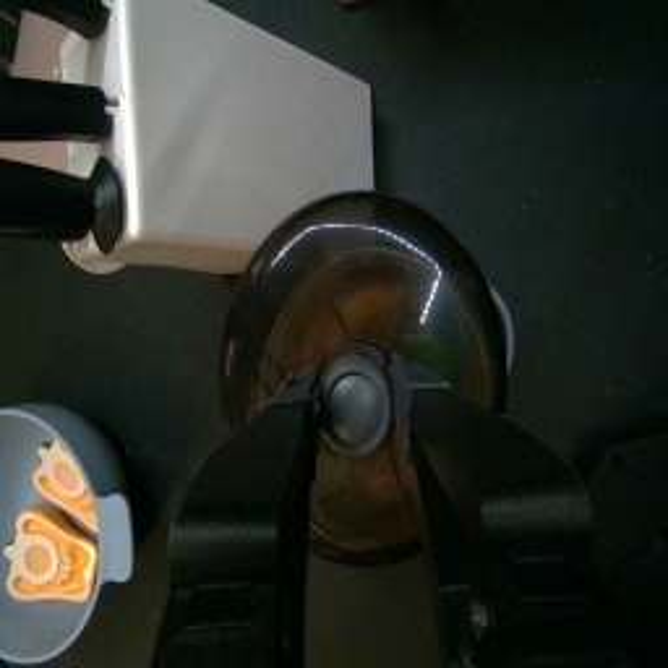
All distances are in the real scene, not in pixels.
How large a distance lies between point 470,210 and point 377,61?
0.088m

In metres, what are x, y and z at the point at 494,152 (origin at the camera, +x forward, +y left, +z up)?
(0.233, -0.092, 0.078)

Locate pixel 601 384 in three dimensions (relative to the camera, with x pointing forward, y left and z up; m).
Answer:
(0.224, -0.148, -0.020)

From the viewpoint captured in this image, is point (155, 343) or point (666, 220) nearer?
point (666, 220)

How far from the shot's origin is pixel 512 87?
23.0cm

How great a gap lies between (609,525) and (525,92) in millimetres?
184

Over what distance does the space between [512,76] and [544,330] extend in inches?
4.29

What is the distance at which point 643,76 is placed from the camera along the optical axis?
0.217 m

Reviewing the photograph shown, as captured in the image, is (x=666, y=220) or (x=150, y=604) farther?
(x=150, y=604)

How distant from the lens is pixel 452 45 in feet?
0.775

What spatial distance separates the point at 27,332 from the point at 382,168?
0.274 m

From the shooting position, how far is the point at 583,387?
22.5 centimetres

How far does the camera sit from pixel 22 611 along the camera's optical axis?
0.894 ft

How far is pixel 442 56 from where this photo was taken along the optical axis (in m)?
0.237

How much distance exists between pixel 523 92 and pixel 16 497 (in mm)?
389

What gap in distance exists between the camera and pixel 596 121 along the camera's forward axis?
0.222m

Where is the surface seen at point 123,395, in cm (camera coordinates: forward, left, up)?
(28.8, 14.8, -3.2)

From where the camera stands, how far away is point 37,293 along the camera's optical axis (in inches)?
11.89

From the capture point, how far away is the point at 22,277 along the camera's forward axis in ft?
0.999

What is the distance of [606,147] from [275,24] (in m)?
0.201
